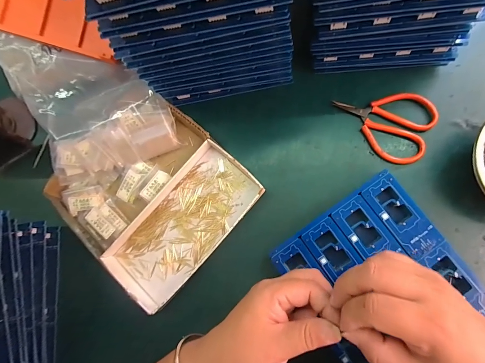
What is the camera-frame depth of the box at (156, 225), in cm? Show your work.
Edge pixels: (92, 254), (211, 136)
Real span parallel to the image plane ~ 20.4 cm
Span in pixels = sqrt((211 - 92)**2 + (254 - 136)**2) = 168 px
Focal length ~ 270 px
Distance = focal length * real span / span in pixels = 270 * 20.4 / 168 = 32.8 cm
